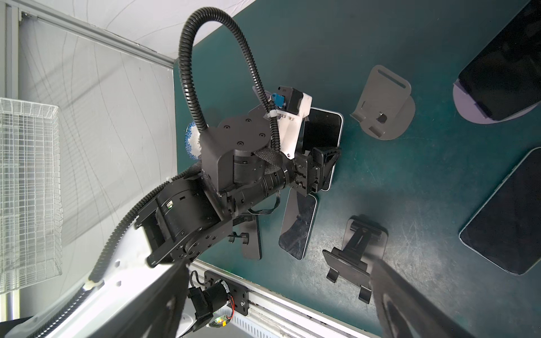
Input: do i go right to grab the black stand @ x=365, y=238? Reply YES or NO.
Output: YES.
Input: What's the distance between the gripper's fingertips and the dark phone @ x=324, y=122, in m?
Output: 0.299 metres.
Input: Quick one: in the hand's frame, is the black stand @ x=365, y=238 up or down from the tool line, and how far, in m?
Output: Down 0.154 metres.
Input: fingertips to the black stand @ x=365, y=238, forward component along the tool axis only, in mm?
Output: 168 millimetres.
